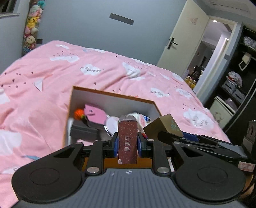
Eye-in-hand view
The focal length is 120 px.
**Question:** depth from camera for the open orange cardboard box at (112, 94)
A rough figure will do. Spell it out.
**Answer:** three hundred eighty-four millimetres

**Question:** Give me the range from the camera to the tall dark red carton at (127, 140). A rough figure will do. Spell it out.
**Answer:** one hundred thirty-one millimetres

**Question:** From this vantage point, how far off is the orange ball at (79, 113)? A rough figure will do. Spell it out.
**Answer:** three hundred sixty millimetres

**Question:** What's the camera's distance to the black block at (84, 131)? A rough figure will do. Spell it out.
**Answer:** two hundred ninety-seven millimetres

**Question:** What is the depth value of the point at (214, 56)? A rough figure will do. Spell it out.
**Answer:** two thousand five hundred twenty millimetres

**Question:** The pink quilt at (48, 89) is less than 260 millimetres from camera, true?
**Answer:** no

